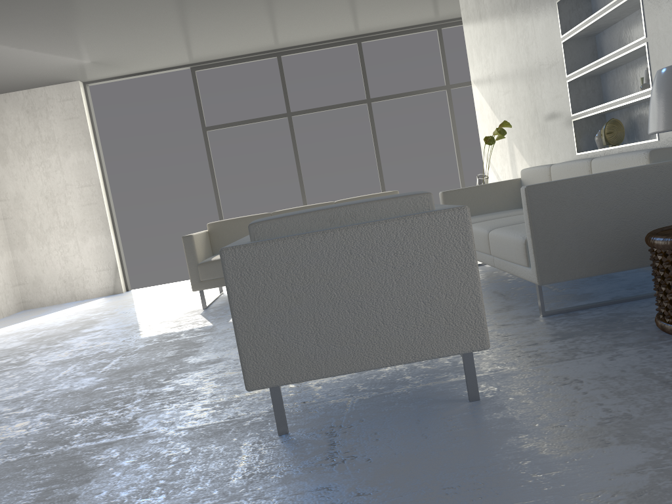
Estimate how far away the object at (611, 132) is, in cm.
353.6
